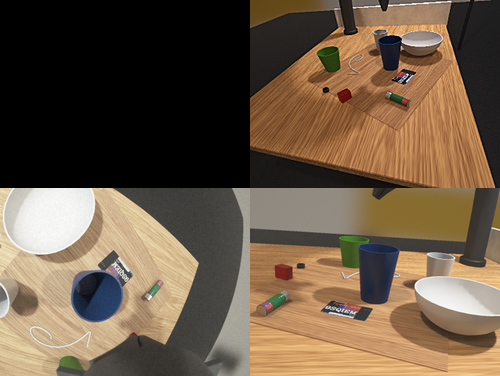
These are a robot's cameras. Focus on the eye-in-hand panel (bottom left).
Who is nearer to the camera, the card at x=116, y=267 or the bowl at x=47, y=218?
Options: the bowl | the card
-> the bowl
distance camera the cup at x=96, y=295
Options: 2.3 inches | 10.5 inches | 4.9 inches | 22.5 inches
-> 10.5 inches
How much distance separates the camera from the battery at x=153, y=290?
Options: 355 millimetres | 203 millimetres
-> 355 millimetres
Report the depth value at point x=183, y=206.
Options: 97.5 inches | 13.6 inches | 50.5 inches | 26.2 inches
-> 50.5 inches
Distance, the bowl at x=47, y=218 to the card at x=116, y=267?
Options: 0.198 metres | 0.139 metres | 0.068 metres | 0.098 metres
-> 0.198 metres
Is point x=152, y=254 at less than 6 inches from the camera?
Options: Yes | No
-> No
